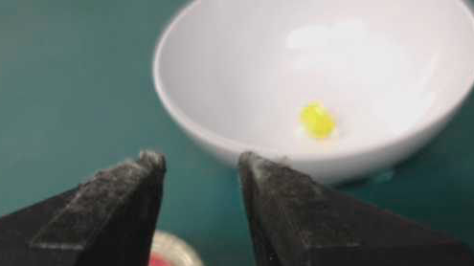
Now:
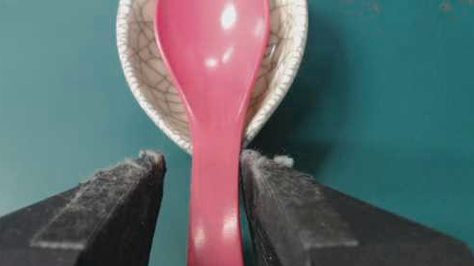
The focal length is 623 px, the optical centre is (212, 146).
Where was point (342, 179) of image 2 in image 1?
out of view
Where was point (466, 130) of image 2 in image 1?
out of view
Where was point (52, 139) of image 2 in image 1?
out of view
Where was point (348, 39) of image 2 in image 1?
out of view
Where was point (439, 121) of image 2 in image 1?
out of view
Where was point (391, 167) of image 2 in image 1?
out of view
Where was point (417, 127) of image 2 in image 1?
out of view
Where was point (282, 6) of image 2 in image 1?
out of view
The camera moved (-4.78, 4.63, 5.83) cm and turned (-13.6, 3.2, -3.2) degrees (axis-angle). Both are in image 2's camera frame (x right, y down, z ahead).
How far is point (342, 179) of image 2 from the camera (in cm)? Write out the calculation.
Match in image 1: out of view, so can't triangulate
Depth ~ 20.1 cm
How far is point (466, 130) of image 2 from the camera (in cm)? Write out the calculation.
Match in image 1: out of view, so can't triangulate
Depth ~ 20.6 cm
